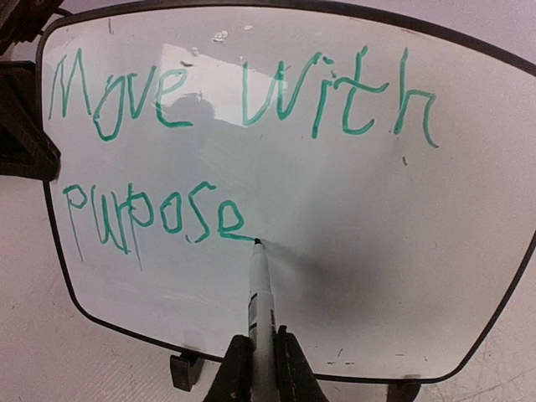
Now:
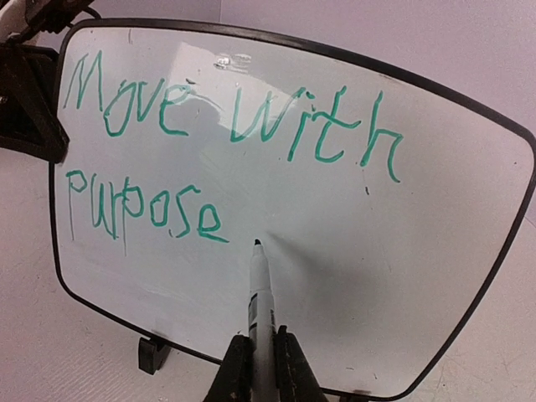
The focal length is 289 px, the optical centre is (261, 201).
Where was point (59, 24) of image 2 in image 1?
[30, 30]
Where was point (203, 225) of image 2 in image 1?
[224, 225]
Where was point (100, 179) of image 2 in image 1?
[100, 191]
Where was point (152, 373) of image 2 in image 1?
[188, 389]
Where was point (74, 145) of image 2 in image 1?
[67, 157]
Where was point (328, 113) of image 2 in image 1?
[351, 78]
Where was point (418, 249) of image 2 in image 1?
[463, 219]
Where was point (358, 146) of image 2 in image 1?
[389, 112]
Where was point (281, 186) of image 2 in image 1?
[309, 168]
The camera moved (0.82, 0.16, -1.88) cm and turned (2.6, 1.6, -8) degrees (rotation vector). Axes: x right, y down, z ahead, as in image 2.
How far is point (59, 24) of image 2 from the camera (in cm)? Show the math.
Match in image 1: (30, 30)
Lens distortion: too large to triangulate
Estimated depth ≈ 13.6 cm
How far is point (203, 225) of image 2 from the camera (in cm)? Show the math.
Match in image 1: (224, 225)
Lens distortion: small
Corrected for the turn = (224, 225) rotated by (-2.6, -1.6, 8) degrees = (212, 232)
Shift in x = 212 − 203 = 9 px, too small to triangulate
Estimated depth ≈ 15.2 cm
